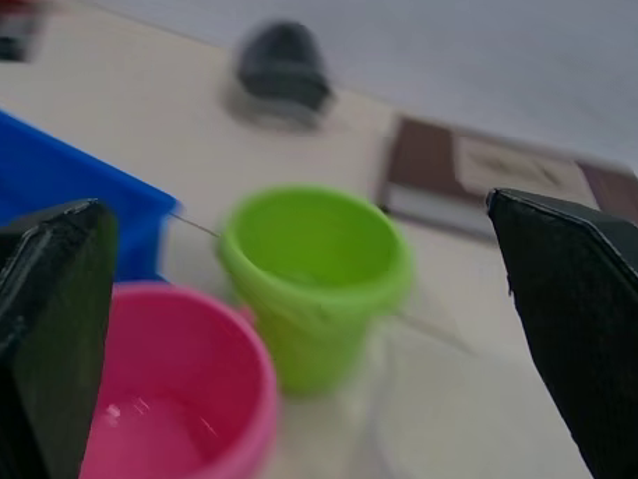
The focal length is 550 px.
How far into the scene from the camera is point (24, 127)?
1.178 feet

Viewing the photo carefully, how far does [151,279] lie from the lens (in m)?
0.32

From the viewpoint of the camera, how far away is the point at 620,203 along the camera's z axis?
55.5 cm

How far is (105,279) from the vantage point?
0.291ft

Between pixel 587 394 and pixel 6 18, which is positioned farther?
pixel 6 18

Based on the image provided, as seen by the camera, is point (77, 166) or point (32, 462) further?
point (77, 166)

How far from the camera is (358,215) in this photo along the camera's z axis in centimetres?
33.1

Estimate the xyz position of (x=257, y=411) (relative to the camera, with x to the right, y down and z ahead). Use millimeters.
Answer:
(-25, 67, 219)

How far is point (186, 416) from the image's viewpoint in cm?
26.5

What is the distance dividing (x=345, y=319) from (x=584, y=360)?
193 mm

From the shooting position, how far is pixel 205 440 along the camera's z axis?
0.844 feet

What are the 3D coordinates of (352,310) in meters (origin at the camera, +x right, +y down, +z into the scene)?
(0.015, 0.033, 0.264)

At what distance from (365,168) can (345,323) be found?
29.7cm

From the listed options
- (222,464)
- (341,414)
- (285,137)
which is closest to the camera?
(222,464)

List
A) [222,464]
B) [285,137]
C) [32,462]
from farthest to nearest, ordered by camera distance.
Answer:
1. [285,137]
2. [222,464]
3. [32,462]

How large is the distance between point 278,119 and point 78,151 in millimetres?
293

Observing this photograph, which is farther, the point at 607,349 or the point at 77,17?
the point at 77,17

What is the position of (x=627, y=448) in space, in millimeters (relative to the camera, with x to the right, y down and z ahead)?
(37, 25, 70)

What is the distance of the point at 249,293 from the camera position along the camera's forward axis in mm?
265

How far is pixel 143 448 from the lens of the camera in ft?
0.82

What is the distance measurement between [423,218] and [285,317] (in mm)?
237

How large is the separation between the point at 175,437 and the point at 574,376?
218 mm

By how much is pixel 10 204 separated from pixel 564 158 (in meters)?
0.55
